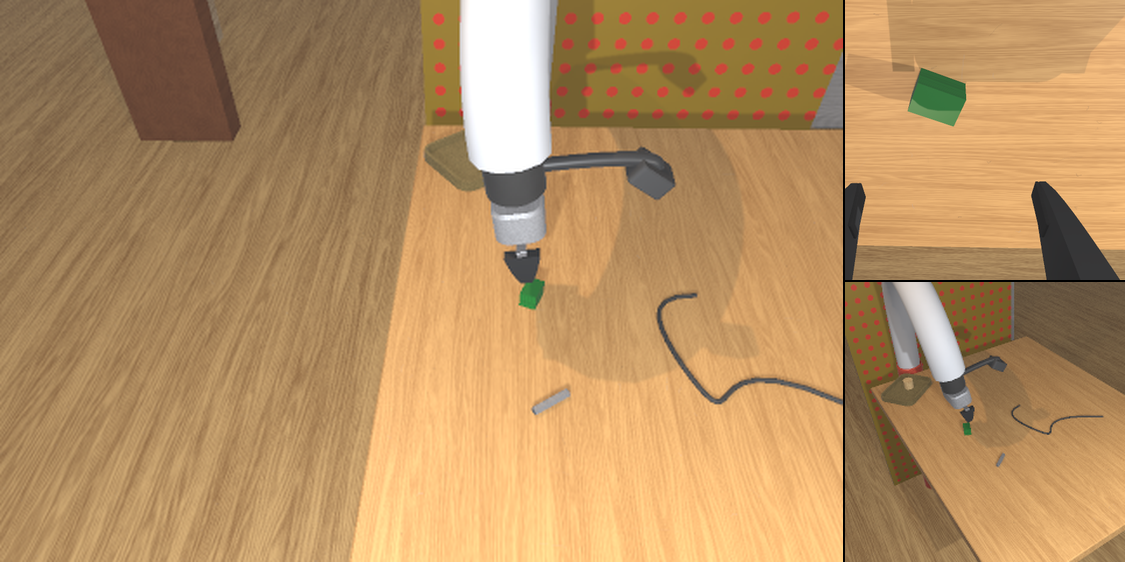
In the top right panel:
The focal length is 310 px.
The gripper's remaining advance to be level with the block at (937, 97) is 0.058 metres.
